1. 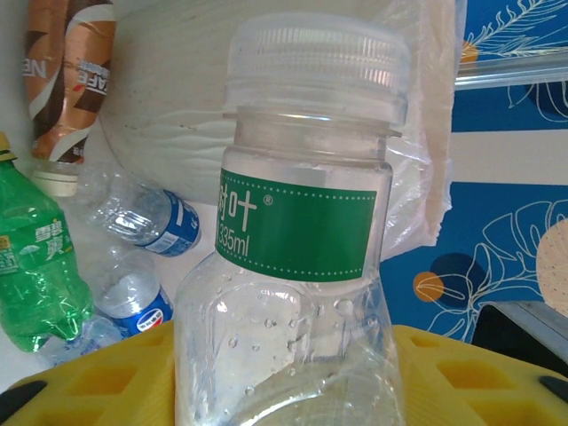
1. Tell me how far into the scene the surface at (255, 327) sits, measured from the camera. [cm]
I'd estimate 7.6 cm.
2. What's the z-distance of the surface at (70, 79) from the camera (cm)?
The surface at (70, 79) sits about 26.3 cm away.
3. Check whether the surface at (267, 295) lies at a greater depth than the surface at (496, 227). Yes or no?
No.
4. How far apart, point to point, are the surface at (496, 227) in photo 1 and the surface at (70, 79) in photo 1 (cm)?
My estimate is 73.7 cm.
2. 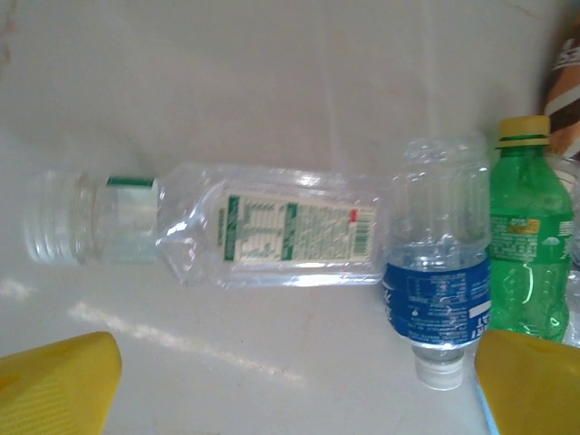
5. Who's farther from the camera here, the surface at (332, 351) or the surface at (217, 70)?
Looks like the surface at (332, 351).
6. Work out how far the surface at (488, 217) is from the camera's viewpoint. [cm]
Maybe 20.0 cm.
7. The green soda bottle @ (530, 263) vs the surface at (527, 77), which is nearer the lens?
the green soda bottle @ (530, 263)
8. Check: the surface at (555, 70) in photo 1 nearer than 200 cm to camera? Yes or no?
Yes.
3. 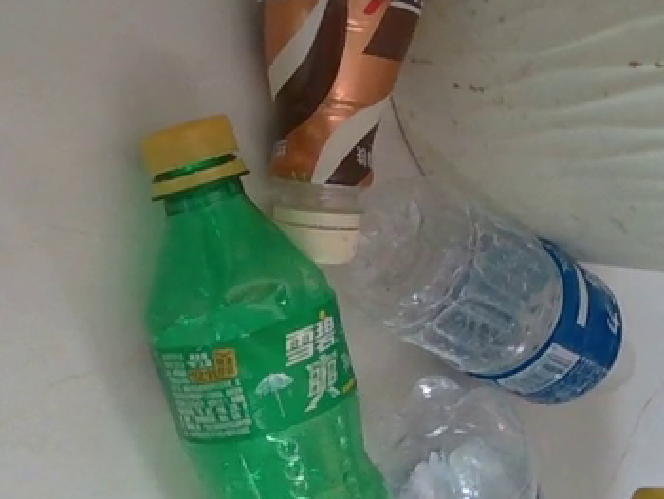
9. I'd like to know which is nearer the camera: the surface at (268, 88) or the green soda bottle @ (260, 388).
the green soda bottle @ (260, 388)
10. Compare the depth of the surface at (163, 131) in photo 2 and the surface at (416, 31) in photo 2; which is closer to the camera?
Pretty sure it's the surface at (163, 131) in photo 2.
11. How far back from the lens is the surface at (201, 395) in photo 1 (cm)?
Approximately 7.3 cm.
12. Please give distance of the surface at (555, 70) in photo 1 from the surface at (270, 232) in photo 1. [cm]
Roughly 84.1 cm.
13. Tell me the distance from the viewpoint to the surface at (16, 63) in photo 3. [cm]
Close to 22.4 cm.
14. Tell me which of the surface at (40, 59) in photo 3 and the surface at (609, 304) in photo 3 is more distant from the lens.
My answer is the surface at (609, 304) in photo 3.
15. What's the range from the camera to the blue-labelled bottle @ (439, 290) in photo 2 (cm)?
Maybe 19.7 cm.
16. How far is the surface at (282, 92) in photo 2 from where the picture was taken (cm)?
About 20.9 cm from the camera.
